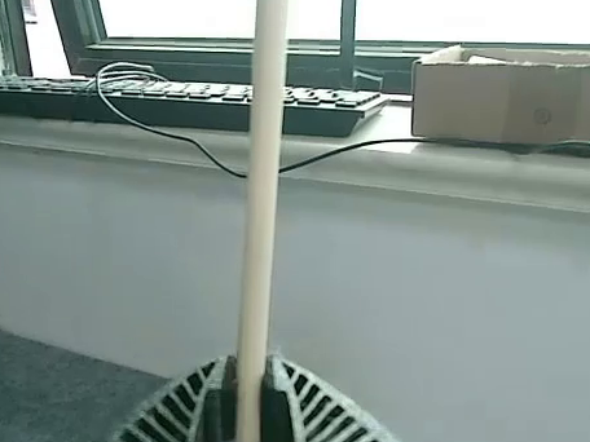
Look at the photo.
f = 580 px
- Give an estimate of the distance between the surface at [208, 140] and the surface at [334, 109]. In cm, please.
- approximately 10.8 centimeters
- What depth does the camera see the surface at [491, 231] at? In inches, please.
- approximately 16.8 inches
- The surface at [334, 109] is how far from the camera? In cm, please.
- approximately 43.8 centimeters
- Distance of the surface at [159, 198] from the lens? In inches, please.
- approximately 21.7 inches
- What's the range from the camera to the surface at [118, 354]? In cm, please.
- approximately 65.3 centimeters
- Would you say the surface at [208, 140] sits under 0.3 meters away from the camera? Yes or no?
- no
